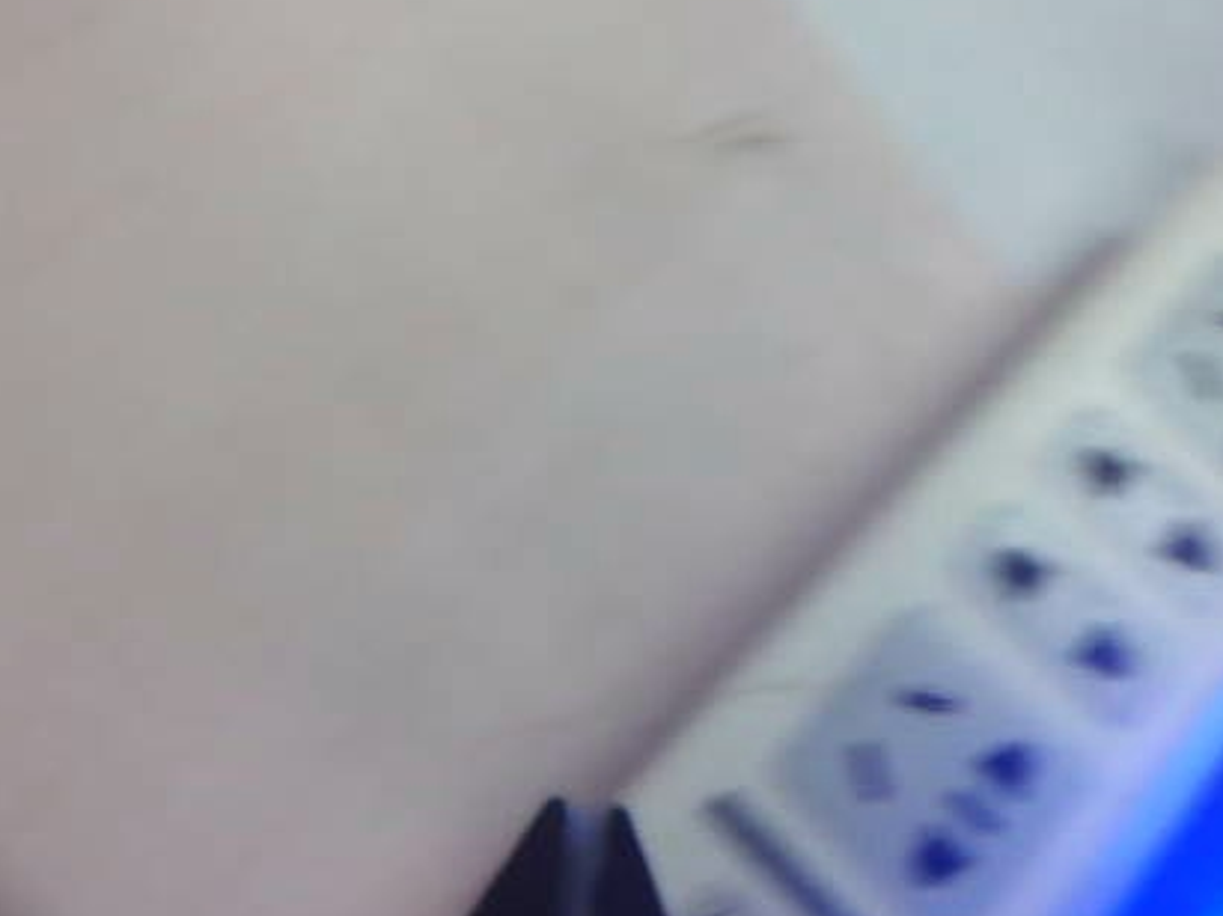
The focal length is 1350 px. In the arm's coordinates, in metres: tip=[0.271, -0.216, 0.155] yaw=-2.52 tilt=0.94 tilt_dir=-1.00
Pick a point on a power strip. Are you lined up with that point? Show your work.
Power strip: pixel (932, 777)
Where the gripper would land if lowered vertically: (593, 878)
Offset right in the picture: about 0.048 m
Offset up in the picture: about 0.014 m
Picture right, in the arm's axes = (cos(yaw), sin(yaw)) = (cos(-2.52), sin(-2.52)) = (-0.813, -0.582)
Picture up, in the arm's axes = (-sin(yaw), cos(yaw)) = (0.582, -0.813)
Move = offset right * picture right + offset up * picture up = 0.048 * (-0.813, -0.582) + 0.014 * (0.582, -0.813) = (-0.031, -0.039) m
Target = tip + move = (0.271, -0.216) + (-0.031, -0.039) = (0.240, -0.255) m
Length of the move = sqrt((-0.031)^2 + (-0.039)^2) = 0.050 m
Lined up (within 0.02 m)? 0.050 >= 0.02, so no
